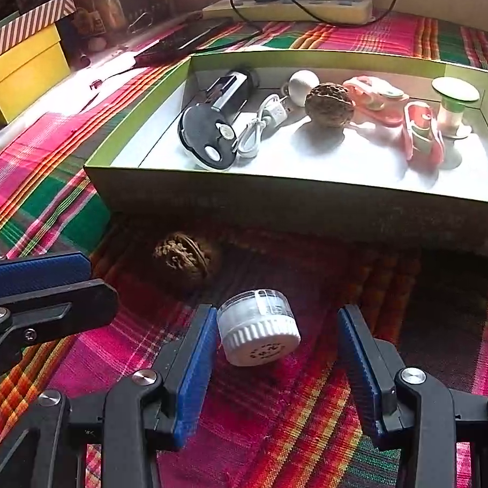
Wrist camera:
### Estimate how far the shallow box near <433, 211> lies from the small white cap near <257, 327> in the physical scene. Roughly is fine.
around 0.08 m

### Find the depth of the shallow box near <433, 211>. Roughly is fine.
around 0.12 m

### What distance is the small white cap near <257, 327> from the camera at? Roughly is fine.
around 0.10 m

